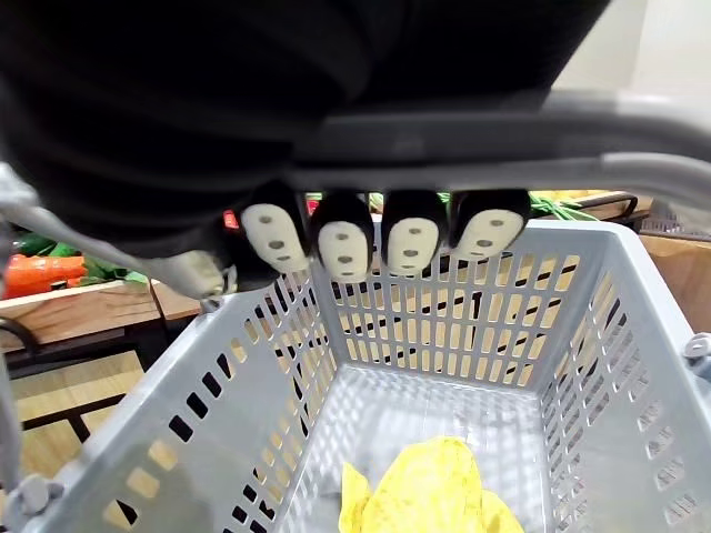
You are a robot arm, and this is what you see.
[request] Which sits closer to the camera, the spot at pixel (150, 261) or the basket handle at (579, 156), in this frame?
[reply] basket handle at (579, 156)
[request] What's the range from the camera to the spot at pixel (64, 313)? Use millimeters. Number only.
[reply] 478
[request] Of the two, the spot at pixel (294, 433) and the spot at pixel (523, 173), which one is farther back?
[reply] spot at pixel (294, 433)
[request] Give the depth of the spot at pixel (438, 408) relative to the camera. Use millimeters. Number only.
[reply] 354
[request] Under 160 mm from the camera, the spot at pixel (559, 257)? Yes or no?
[reply] no
[request] How far into the scene is the spot at pixel (594, 385), counting from the camera? Use millimeters. Number only.
[reply] 226
